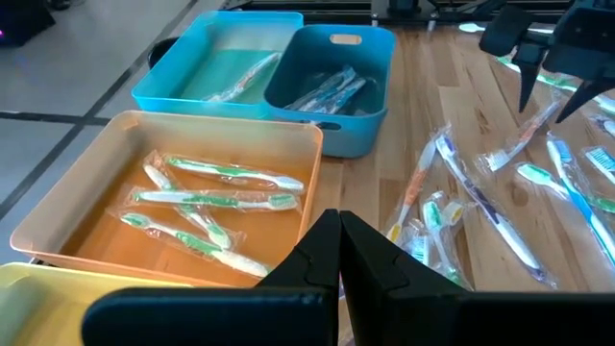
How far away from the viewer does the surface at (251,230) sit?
about 0.333m
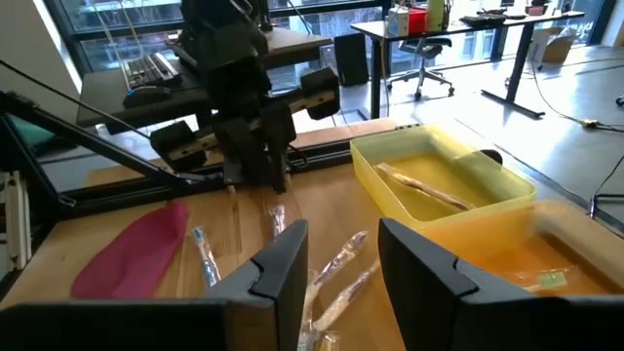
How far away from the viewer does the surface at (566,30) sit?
about 3.714m
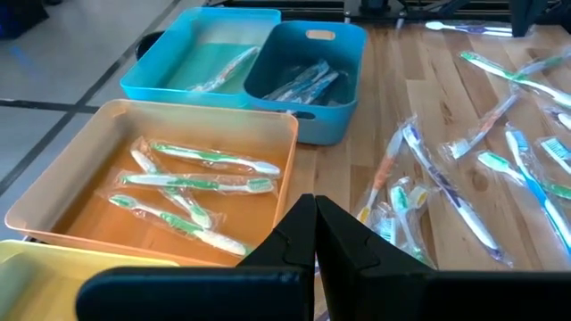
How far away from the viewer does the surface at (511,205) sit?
about 0.319m
